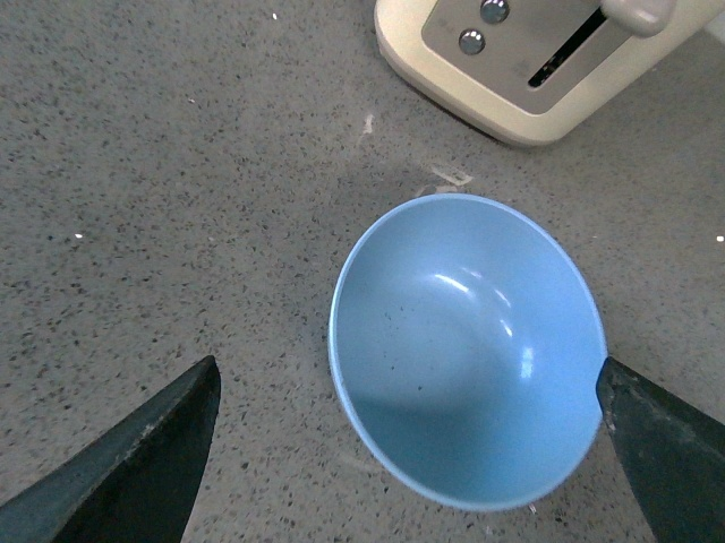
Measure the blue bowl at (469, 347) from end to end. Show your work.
Physical size ≈ 13.1 cm
Opposite edges: (467, 196), (467, 508)
Apparent size = 508 - 196 = 312 px
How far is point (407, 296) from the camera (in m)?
0.24
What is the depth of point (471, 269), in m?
0.25
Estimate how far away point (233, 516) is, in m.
0.19
